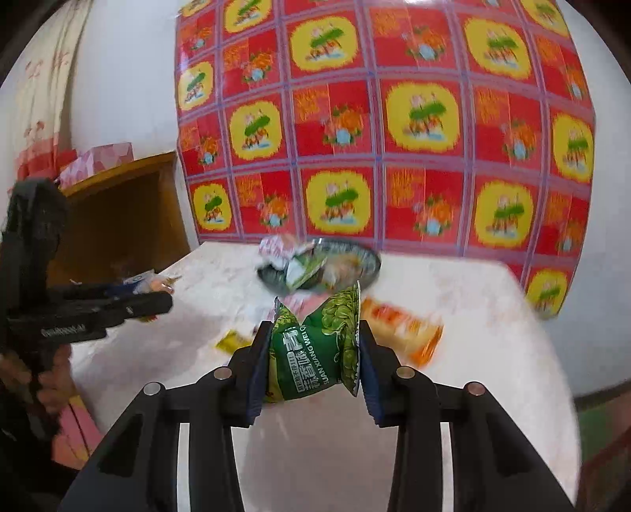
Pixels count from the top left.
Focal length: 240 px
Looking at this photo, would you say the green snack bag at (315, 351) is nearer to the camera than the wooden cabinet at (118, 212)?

yes

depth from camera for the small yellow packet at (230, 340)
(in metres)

about 0.215 metres

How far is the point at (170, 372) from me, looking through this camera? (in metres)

about 0.194 metres

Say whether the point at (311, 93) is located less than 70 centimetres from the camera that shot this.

yes

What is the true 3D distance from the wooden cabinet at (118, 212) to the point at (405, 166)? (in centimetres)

about 80.8 centimetres

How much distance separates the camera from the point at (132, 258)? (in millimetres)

about 664 millimetres

